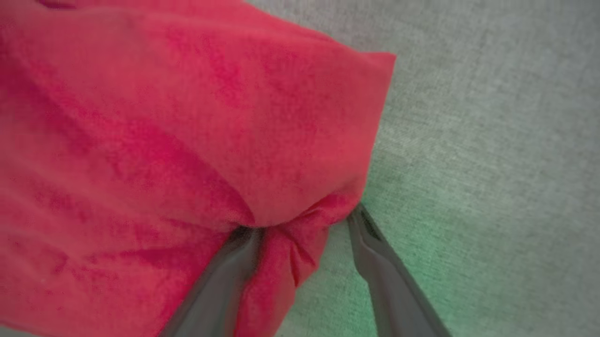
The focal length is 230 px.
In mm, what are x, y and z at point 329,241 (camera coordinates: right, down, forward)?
(12, 29, 91)

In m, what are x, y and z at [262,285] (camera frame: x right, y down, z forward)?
(-0.014, 0.043, 0.085)

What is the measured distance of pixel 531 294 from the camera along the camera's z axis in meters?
0.089

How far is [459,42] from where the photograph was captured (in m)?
0.083

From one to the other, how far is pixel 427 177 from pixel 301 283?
6.3 centimetres

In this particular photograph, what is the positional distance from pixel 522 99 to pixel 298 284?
111 millimetres

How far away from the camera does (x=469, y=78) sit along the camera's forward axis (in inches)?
3.29

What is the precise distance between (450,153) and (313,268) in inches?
2.65

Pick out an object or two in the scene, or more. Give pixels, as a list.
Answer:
- garment [164,131]

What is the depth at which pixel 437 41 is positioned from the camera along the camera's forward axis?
0.273ft

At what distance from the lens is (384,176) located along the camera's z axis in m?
0.086

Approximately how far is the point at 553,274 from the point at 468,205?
4.9 cm

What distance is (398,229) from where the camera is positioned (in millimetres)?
88

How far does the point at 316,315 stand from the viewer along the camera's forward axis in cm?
9.4

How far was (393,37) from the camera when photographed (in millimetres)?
83
